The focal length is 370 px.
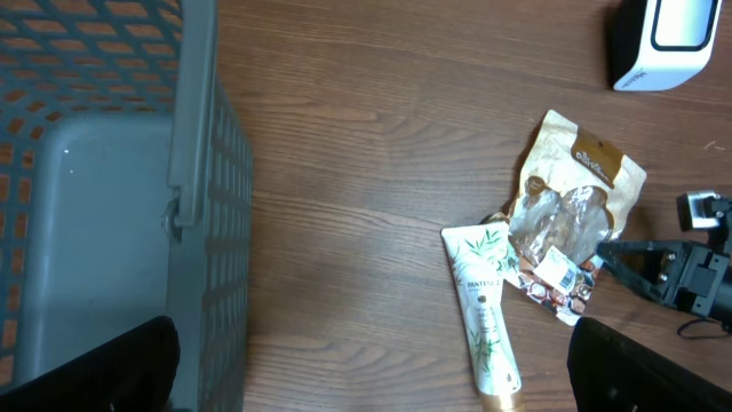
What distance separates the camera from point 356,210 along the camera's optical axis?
45.7 cm

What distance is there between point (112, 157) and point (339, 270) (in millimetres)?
302

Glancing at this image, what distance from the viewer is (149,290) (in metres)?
0.427

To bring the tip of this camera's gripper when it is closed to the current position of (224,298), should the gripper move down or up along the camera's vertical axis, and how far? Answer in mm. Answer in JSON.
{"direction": "down", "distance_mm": 40}

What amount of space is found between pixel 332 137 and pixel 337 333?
23.8 centimetres

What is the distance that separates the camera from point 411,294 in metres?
0.453

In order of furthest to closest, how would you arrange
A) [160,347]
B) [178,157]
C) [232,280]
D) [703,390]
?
[232,280], [178,157], [160,347], [703,390]

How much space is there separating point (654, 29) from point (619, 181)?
7.02 inches

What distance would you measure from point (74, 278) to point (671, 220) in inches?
29.14

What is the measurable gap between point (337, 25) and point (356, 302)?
350 millimetres

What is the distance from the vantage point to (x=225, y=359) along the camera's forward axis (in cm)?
30.5

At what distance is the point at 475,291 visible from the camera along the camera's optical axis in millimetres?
420

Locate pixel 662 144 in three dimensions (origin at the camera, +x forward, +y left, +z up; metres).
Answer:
(0.489, -0.393, 0.082)

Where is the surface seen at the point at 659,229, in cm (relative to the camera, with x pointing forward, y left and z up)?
(47.8, -38.0, -3.0)

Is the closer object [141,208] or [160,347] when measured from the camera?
[160,347]

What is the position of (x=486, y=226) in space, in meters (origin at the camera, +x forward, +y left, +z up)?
(0.438, -0.141, -0.023)

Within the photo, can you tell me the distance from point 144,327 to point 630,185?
0.541 meters

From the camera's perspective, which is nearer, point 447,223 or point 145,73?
point 145,73

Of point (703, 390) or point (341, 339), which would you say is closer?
point (703, 390)

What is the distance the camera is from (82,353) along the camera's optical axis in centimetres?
41.7

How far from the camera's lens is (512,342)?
0.455 metres

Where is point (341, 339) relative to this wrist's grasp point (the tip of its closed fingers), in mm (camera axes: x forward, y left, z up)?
(348, 30, -125)

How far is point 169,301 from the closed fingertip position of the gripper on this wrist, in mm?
124

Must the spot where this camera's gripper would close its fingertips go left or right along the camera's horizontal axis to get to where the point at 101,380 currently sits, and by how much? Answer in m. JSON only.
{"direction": "left", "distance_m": 0.049}

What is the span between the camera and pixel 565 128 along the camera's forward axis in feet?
1.521

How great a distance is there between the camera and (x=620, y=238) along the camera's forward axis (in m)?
0.473

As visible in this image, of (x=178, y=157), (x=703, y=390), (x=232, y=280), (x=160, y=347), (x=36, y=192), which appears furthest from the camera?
(x=36, y=192)
